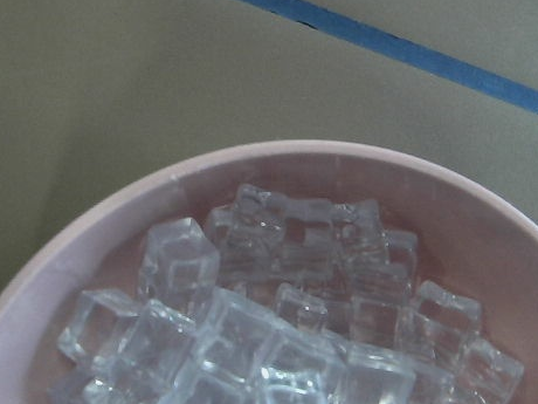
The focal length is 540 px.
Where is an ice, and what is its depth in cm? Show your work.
Position in the image: (105, 314)
Edge pixels: (80, 362), (116, 290)
Apparent span = √((116 − 80)² + (362 − 290)²) = 80 px
Actual span ≈ 2.7 cm
Distance = focal length × actual span ÷ apparent span = 540 × 2.7 ÷ 80 = 18.2 cm
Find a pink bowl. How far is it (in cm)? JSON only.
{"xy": [482, 250], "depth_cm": 17.8}
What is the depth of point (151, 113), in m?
0.238
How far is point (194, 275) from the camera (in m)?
0.196
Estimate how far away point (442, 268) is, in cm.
20.6
